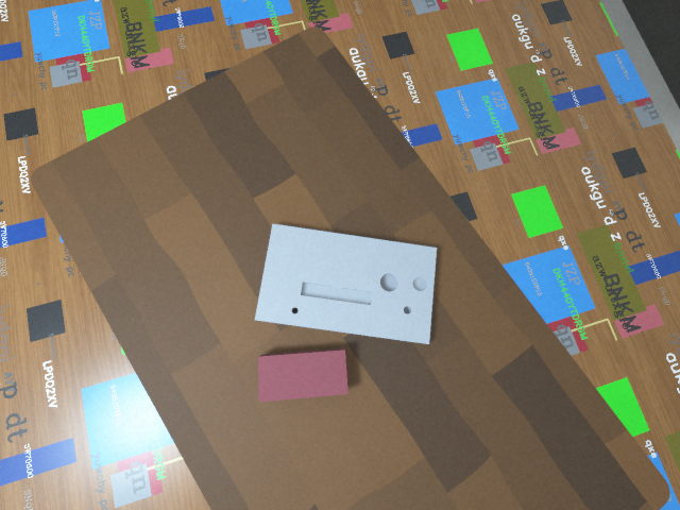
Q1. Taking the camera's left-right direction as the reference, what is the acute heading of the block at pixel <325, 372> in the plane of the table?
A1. 4 degrees

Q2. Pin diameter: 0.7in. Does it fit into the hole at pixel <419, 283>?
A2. no

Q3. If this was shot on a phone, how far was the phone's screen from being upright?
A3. 78 degrees

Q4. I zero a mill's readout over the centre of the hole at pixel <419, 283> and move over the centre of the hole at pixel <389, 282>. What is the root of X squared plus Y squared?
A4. 1.0in

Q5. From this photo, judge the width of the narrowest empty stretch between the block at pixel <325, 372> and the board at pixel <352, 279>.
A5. 0.5in

